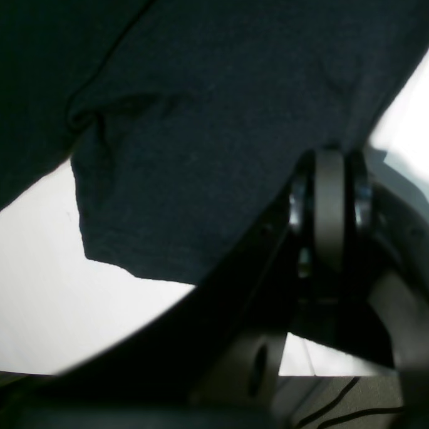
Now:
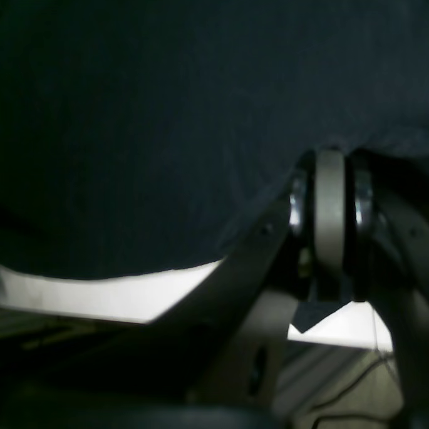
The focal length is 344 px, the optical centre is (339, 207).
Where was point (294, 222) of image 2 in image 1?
on the gripper
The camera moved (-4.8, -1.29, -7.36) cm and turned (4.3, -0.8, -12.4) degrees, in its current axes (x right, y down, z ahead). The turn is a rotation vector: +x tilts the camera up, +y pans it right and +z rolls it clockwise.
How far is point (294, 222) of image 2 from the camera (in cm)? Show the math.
In image 1: it moves with the camera, so can't triangulate
Estimated depth ~ 8.9 cm
